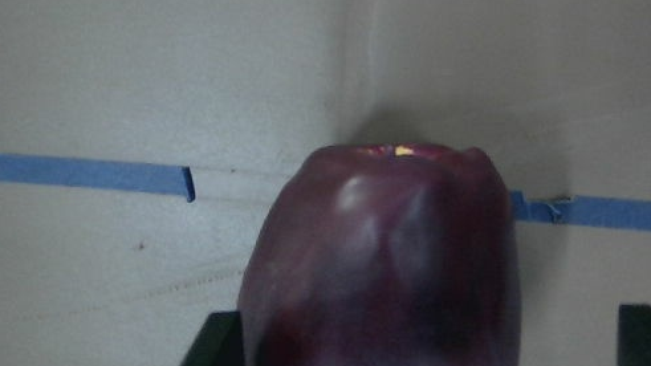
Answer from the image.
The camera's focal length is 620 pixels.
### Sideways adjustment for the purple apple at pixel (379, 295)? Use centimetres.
It comes to 1.2 centimetres to the left.

